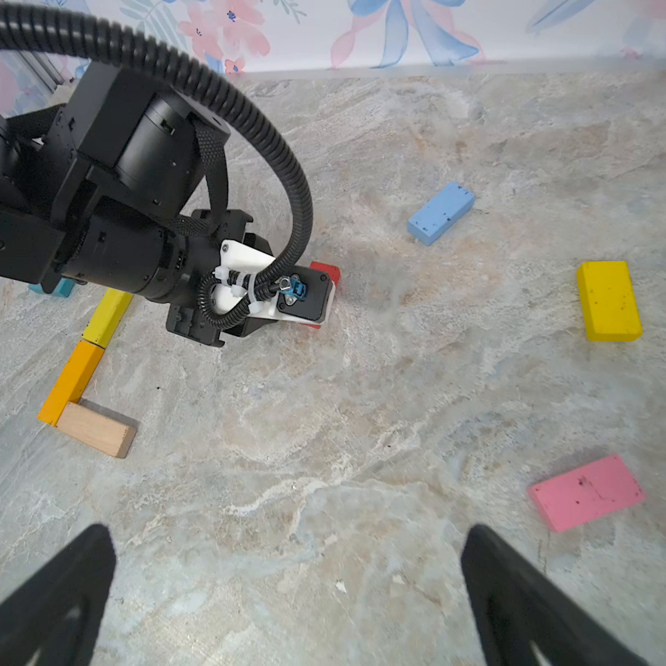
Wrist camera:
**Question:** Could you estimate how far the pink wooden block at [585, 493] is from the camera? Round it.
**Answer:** Approximately 26 cm.

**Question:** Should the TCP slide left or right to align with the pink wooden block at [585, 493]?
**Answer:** Right.

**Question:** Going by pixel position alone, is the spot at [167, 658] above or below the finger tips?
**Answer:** Below.

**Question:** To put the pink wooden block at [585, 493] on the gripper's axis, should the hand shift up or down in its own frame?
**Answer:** Down.

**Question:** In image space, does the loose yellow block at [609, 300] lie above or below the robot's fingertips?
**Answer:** Above.

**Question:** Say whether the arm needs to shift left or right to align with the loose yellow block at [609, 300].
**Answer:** Right.

